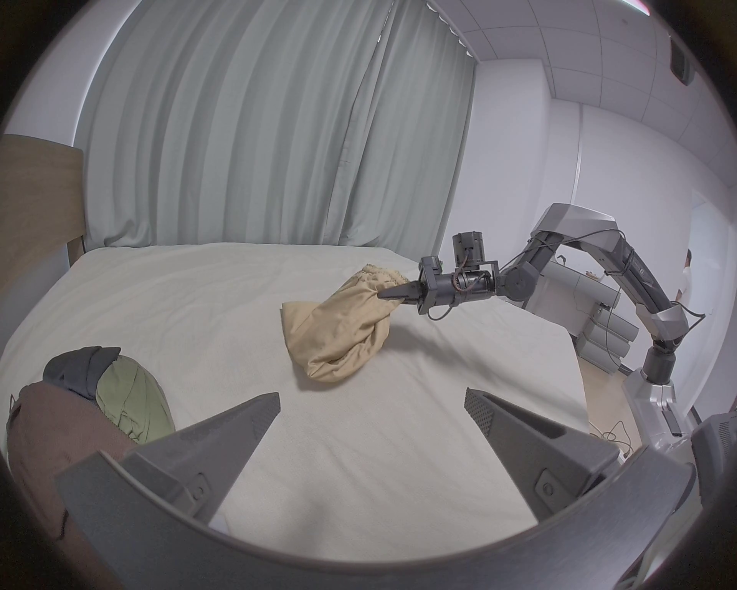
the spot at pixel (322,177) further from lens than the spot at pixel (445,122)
No
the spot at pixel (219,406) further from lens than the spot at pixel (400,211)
No
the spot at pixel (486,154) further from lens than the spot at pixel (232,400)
Yes
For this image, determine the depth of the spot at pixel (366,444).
Its depth is about 8.3 inches.
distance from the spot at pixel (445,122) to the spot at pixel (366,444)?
Somewhere around 89.5 inches.
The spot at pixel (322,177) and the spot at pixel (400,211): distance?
Straight line: 28.7 inches.
